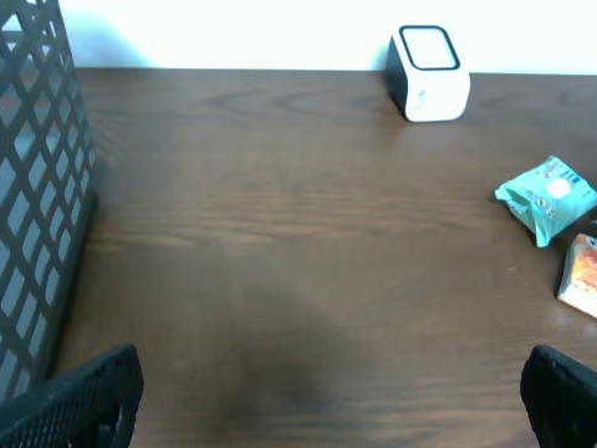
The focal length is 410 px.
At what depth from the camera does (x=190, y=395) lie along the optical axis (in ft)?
0.922

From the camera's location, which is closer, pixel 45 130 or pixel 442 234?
pixel 45 130

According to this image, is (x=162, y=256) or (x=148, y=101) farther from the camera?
(x=148, y=101)

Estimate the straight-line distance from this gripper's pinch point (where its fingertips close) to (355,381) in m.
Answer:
0.215

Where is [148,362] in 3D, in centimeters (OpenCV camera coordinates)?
(-10.6, 9.9, 29.5)

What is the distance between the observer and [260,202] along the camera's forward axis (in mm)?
410

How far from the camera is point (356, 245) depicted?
37.7 centimetres

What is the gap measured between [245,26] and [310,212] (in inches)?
12.14

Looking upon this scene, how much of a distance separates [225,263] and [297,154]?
0.167m

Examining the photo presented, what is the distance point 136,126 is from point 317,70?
272mm

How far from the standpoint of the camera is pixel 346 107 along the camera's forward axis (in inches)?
21.09

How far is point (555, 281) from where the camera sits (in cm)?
35.6

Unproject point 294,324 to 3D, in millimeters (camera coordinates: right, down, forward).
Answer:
(-3, 79, 320)

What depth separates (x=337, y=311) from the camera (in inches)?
12.94

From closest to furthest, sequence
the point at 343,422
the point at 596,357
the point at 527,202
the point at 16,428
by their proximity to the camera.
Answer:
the point at 16,428, the point at 343,422, the point at 596,357, the point at 527,202

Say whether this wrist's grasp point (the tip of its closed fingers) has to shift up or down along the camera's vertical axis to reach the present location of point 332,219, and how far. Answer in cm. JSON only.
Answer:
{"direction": "up", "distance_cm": 3.8}

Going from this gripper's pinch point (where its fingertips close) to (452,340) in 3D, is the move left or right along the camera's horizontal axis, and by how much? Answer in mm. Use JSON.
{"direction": "right", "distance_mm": 117}

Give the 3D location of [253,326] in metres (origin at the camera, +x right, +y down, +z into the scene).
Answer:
(-0.035, 0.080, 0.318)

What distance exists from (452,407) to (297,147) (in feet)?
1.028

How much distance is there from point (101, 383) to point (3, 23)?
226 millimetres

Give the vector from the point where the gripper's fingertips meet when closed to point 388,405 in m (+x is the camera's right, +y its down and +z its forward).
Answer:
(0.058, 0.094, 0.185)

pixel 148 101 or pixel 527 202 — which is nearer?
pixel 527 202

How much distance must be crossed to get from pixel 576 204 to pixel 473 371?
0.719 ft

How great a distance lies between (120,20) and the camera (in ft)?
1.767

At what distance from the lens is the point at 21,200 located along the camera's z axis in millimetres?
244

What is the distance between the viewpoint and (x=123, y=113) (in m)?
0.503

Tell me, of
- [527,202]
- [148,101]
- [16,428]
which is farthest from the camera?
[148,101]
